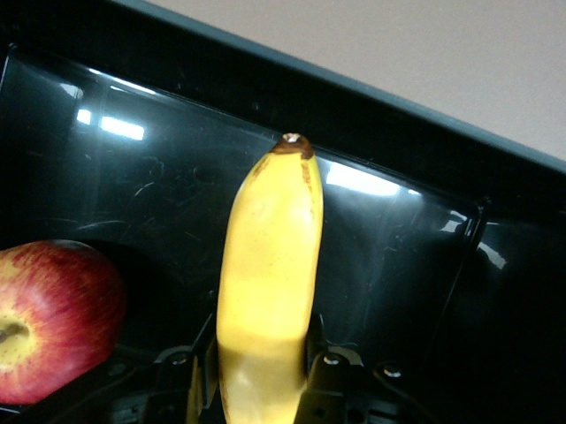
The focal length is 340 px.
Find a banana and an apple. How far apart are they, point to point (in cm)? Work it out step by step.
Banana: pixel (274, 233), depth ≈ 12.8 cm
Apple: pixel (62, 289), depth ≈ 14.6 cm
Gap in the image plane ≈ 9.5 cm
Depth gap = 14.6 - 12.8 = 1.8 cm
Total distance = √(gap in the image plane² + depth gap²) = √(9.5² + 1.8²) = 9.7 cm
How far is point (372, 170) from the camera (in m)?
0.21
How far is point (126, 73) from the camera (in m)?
0.19
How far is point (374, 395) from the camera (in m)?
0.11
